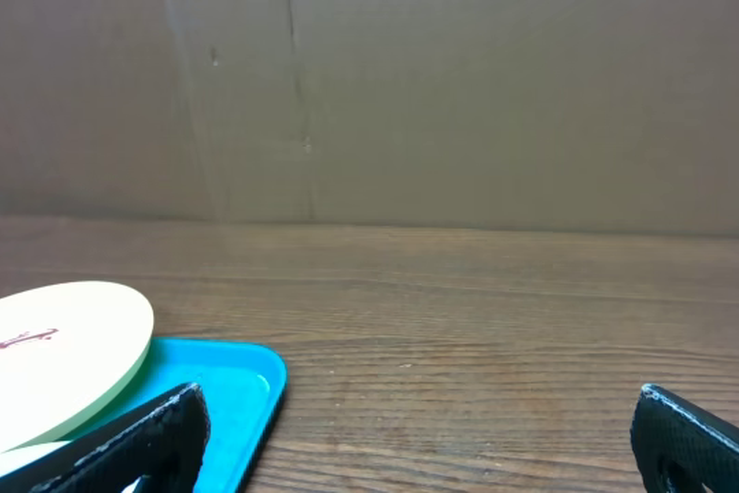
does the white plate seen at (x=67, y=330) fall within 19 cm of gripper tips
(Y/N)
N
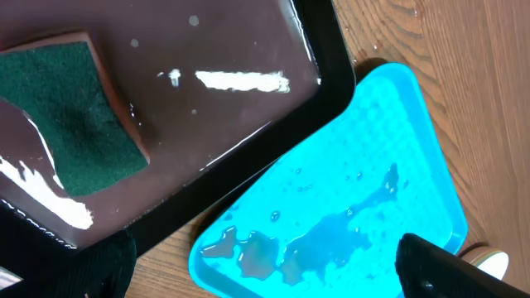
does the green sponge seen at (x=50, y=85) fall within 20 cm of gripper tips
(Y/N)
Y
